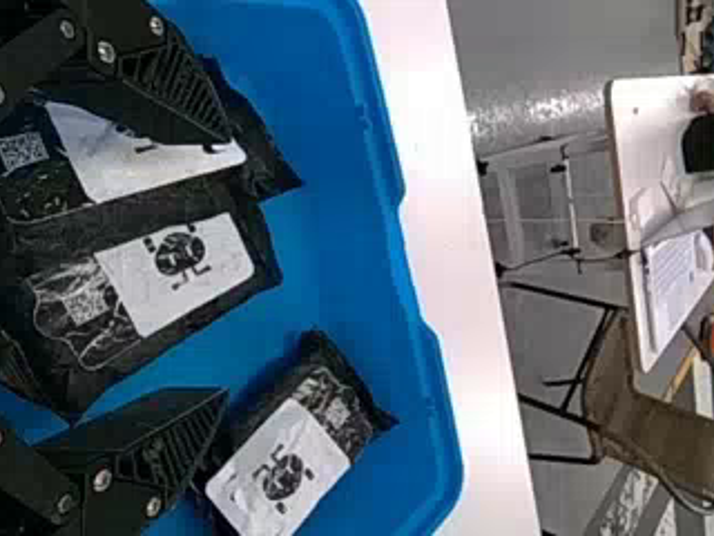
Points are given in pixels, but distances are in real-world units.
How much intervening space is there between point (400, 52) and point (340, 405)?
27.6cm

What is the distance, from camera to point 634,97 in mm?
921

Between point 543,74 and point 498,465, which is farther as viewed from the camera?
point 543,74

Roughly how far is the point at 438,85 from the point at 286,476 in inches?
12.96

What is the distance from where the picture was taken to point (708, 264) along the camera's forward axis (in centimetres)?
128.4

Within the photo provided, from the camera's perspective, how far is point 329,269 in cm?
31.1

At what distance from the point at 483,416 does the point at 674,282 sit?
2.829ft

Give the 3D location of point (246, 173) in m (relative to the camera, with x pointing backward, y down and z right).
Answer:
(-0.249, -0.048, -0.055)

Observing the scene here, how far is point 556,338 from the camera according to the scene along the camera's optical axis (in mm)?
2174

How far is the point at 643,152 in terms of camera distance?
3.113 feet

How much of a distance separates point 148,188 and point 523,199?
6.355 feet

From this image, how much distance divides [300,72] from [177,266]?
0.422ft

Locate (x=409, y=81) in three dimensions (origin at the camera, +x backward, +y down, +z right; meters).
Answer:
(-0.392, -0.153, 0.044)

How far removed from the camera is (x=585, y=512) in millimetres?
2434

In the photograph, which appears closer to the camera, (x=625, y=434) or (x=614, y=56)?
(x=625, y=434)

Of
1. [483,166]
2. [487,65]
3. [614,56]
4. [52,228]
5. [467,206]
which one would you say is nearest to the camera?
[52,228]

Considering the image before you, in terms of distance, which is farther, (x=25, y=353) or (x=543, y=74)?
(x=543, y=74)

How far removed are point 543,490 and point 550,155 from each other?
1.723m

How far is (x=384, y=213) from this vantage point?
0.275 metres

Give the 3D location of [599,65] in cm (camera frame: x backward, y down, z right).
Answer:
(-255.1, -112.4, 134.3)

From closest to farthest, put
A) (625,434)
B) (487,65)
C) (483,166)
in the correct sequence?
(483,166)
(625,434)
(487,65)

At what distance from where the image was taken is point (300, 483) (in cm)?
27.1

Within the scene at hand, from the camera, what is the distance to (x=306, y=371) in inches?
11.71
